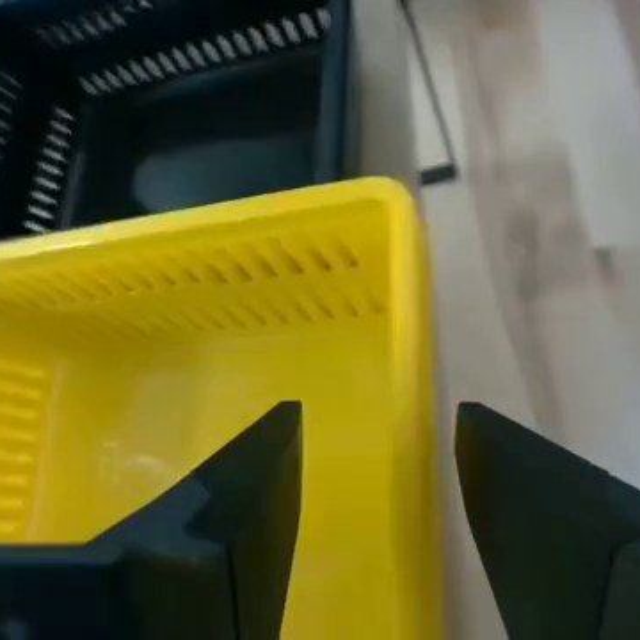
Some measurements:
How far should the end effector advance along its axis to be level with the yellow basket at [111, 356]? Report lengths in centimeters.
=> Roughly 9.7 cm
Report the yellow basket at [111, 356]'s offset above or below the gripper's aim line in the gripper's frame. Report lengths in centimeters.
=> Down: 2.7 cm
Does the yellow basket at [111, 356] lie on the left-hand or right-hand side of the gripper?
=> Left
